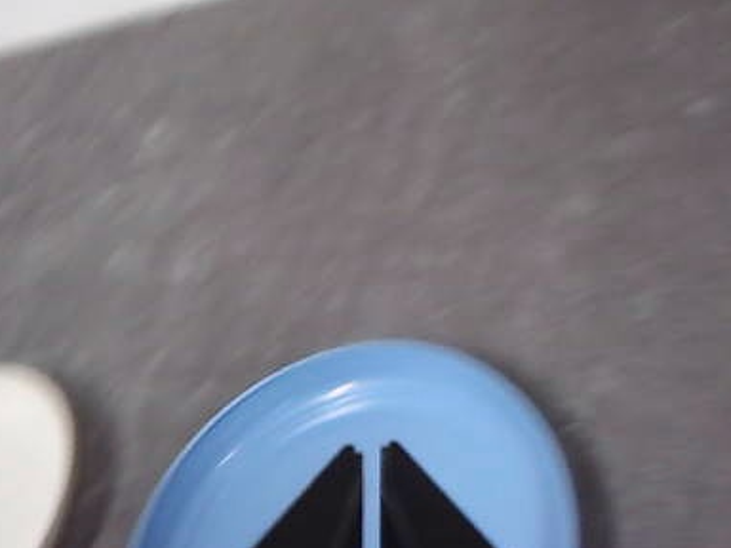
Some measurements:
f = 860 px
The blue plate seen at (431, 398) lies to the gripper's right.
